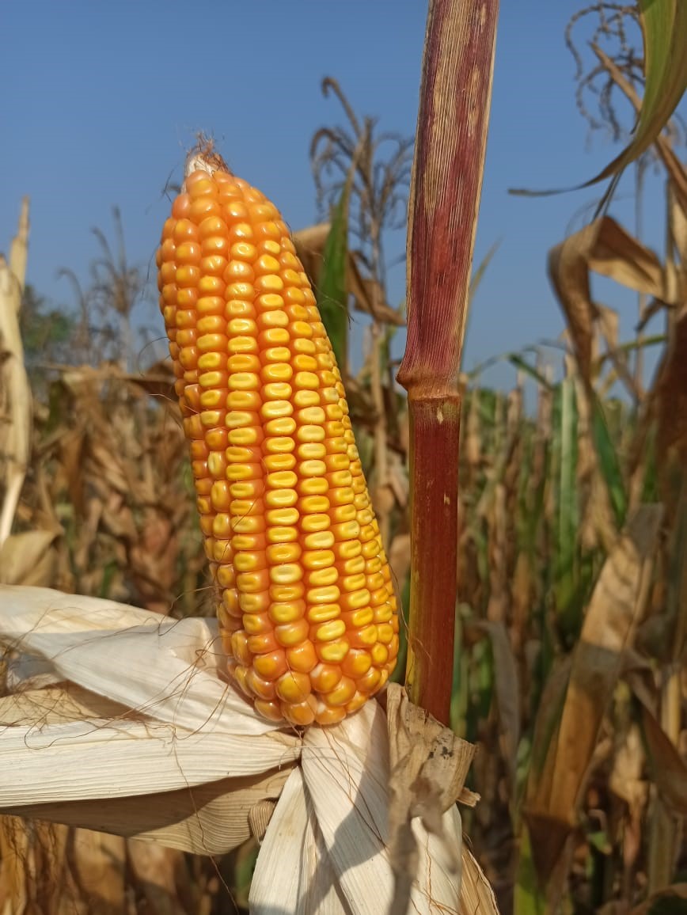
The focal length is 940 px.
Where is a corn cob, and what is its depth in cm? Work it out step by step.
Location: (271, 461)
Endpoints: (203, 158), (331, 721)
Apparent span = √((331 − 203)² + (721 − 158)²) = 577 px
Actual span ≈ 18.5 cm
Distance = focal length × actual span ÷ apparent span = 940 × 18.5 ÷ 577 = 30.1 cm
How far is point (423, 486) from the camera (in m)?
0.27
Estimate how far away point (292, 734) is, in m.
0.31
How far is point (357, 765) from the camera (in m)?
0.30
